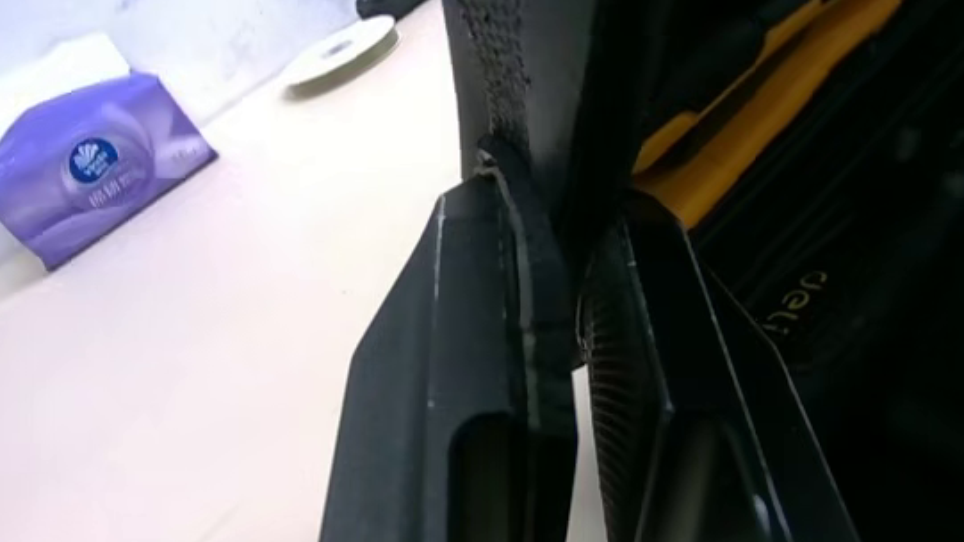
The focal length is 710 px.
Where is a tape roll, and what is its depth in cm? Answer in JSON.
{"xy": [346, 52], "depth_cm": 57.5}
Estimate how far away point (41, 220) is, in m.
0.453
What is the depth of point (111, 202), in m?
0.479
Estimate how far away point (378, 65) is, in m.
0.626
